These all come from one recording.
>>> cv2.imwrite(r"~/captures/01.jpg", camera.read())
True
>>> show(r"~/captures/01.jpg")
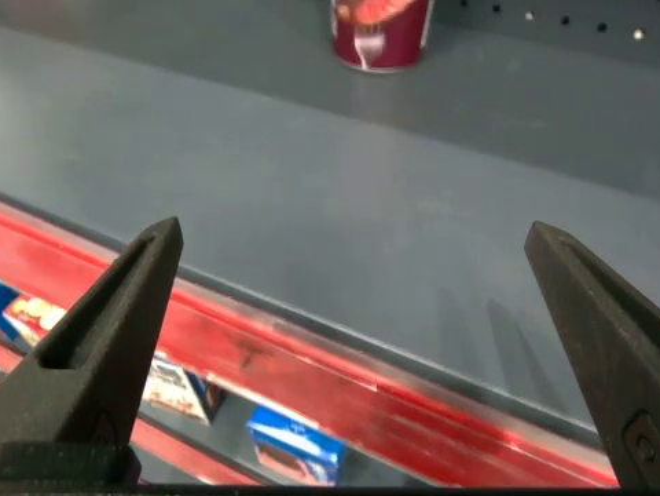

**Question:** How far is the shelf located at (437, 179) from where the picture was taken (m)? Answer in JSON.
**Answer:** {"value_m": 0.218}

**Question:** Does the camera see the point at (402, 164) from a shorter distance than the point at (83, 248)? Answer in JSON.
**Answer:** {"value": false}

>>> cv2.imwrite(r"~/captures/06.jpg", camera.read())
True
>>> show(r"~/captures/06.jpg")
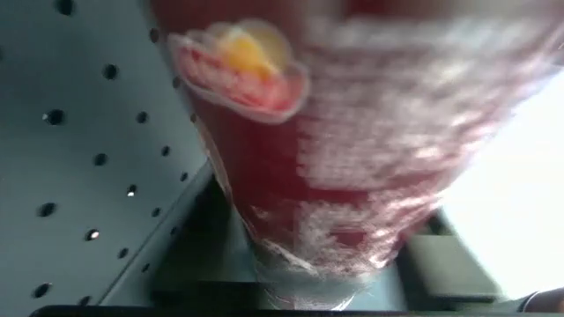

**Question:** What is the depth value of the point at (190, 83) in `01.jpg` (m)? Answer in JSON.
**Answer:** {"value_m": 0.272}

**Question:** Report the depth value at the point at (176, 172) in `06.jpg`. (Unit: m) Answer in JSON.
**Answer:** {"value_m": 0.152}

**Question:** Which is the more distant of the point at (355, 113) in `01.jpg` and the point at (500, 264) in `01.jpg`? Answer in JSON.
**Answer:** {"value": "point at (355, 113) in `01.jpg`"}

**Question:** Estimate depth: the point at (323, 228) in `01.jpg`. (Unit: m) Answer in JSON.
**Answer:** {"value_m": 0.194}

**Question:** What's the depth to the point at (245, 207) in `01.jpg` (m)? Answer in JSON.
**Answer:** {"value_m": 0.201}

